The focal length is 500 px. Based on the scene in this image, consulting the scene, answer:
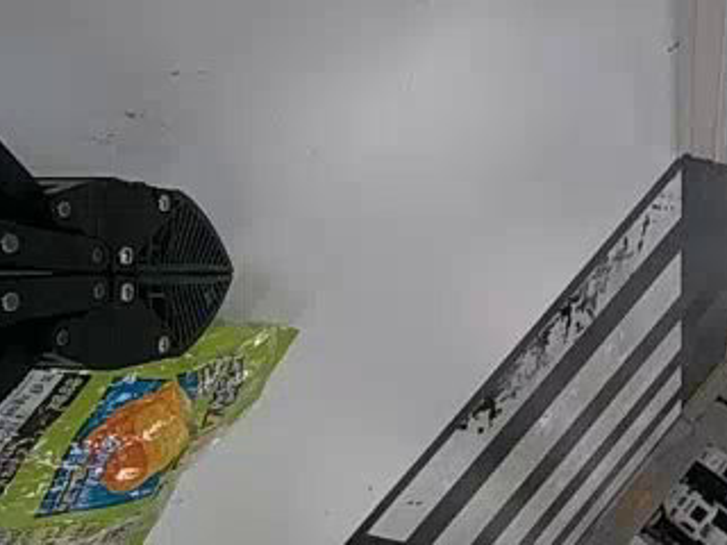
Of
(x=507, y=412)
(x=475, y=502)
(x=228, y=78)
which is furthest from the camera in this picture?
(x=475, y=502)

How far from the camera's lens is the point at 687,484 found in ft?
23.747

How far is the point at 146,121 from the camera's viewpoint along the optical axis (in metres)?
0.201

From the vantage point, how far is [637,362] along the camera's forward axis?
3392mm

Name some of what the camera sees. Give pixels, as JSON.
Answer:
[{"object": "snack bag", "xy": [144, 437]}]

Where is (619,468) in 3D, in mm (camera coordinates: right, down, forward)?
(2499, 1924, 4729)

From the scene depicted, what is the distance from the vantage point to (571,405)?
299.6 cm

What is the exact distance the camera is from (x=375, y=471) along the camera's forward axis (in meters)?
0.431

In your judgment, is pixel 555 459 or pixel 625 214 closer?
pixel 625 214

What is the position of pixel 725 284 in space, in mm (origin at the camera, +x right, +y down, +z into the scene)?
(2909, 100, 3846)

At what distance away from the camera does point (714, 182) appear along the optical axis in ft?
8.765

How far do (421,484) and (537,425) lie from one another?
3.011 feet

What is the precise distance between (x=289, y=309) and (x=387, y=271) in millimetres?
71

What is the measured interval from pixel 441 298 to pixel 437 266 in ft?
0.108

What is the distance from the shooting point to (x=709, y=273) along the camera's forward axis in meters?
3.431

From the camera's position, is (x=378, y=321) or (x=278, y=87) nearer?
(x=278, y=87)

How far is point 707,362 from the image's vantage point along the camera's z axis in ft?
15.885

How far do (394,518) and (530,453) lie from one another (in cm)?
111.2
